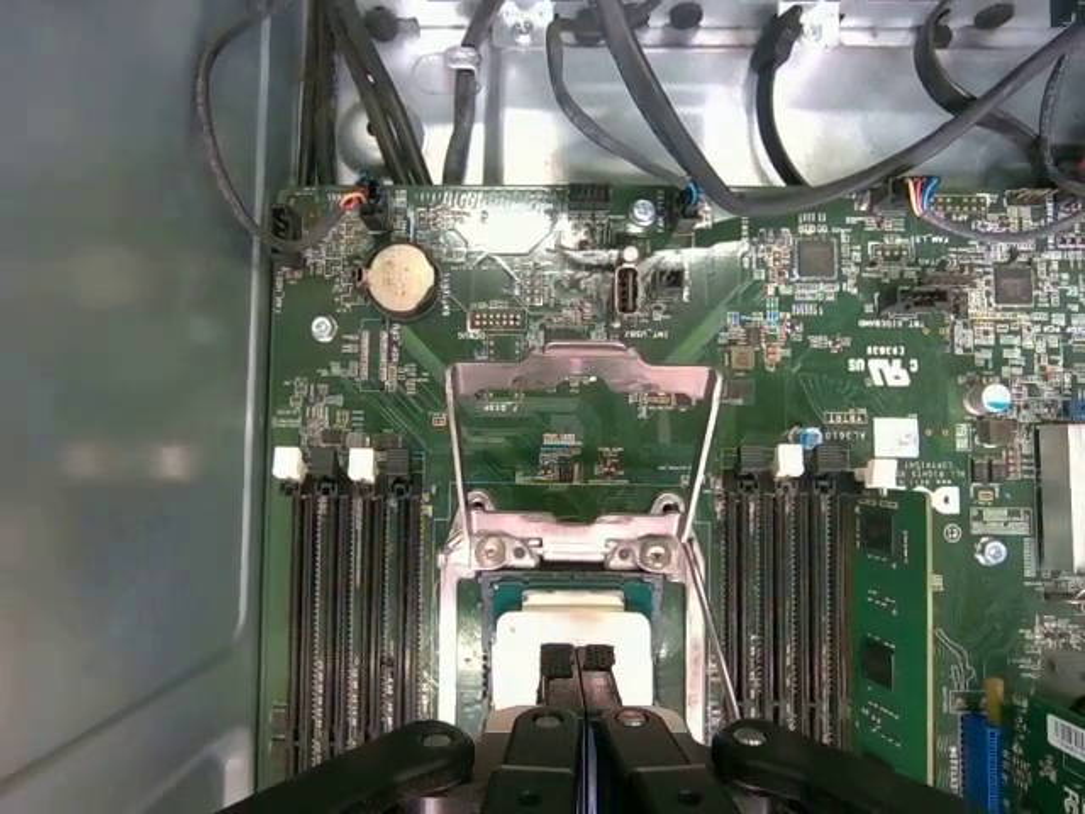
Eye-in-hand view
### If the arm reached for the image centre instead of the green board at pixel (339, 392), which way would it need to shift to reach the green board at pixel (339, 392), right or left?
left

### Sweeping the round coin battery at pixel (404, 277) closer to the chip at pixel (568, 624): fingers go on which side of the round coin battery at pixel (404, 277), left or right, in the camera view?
left

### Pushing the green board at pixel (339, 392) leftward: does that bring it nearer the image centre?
no

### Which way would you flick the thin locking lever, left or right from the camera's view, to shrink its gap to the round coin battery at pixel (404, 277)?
left

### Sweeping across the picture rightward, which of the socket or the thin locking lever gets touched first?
the socket

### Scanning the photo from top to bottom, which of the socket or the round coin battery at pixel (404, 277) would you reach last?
the socket

